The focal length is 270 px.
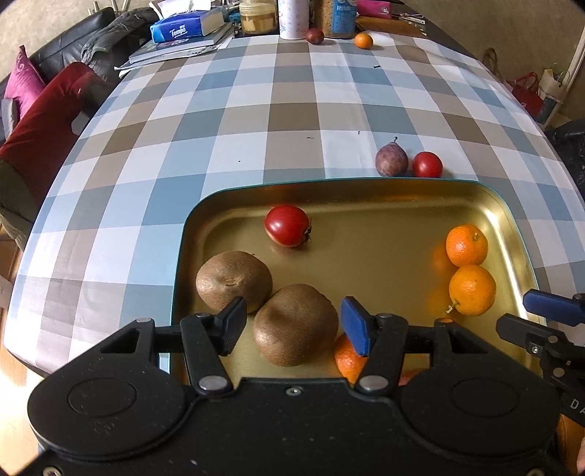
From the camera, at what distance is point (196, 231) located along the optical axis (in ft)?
0.762

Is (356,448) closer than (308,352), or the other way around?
(356,448)

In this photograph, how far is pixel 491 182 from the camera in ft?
0.901

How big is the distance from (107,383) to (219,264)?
0.127 m

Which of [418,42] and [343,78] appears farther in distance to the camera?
[418,42]

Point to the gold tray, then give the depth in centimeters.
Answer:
(366,190), 24.1 centimeters

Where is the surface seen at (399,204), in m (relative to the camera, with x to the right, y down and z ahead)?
(0.102, -0.034, 0.251)

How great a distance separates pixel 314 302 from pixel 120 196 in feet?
0.856

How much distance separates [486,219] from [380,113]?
19.7cm

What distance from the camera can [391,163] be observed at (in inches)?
9.83

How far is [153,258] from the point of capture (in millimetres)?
236

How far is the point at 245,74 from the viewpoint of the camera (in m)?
0.397

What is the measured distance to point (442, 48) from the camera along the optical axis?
47.7cm

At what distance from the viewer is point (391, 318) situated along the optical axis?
3.82 inches

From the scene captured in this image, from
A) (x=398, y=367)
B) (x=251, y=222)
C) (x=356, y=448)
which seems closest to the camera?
(x=356, y=448)

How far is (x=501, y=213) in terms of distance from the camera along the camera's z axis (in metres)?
0.221

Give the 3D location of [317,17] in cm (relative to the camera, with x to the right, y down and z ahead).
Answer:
(4.8, -48.4, 44.8)

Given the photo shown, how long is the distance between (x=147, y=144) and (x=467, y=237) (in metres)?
0.393
